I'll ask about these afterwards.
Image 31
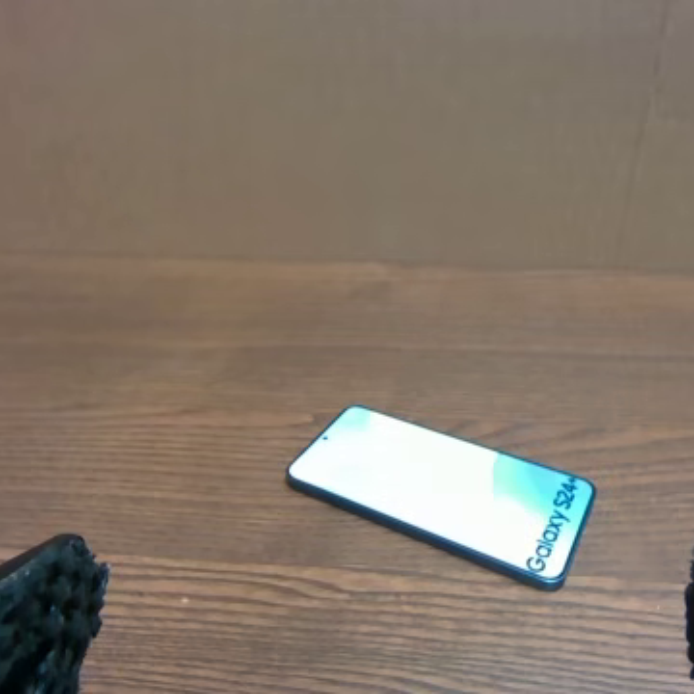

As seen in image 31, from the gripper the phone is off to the right.
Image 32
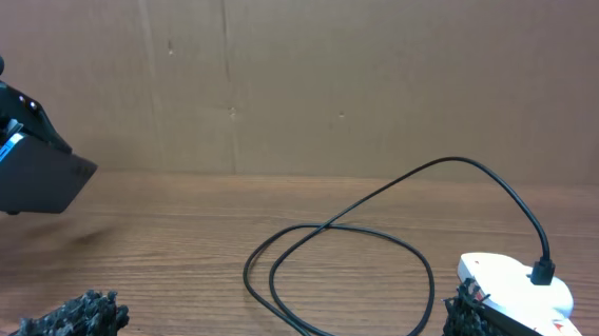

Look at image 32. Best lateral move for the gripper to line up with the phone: left.
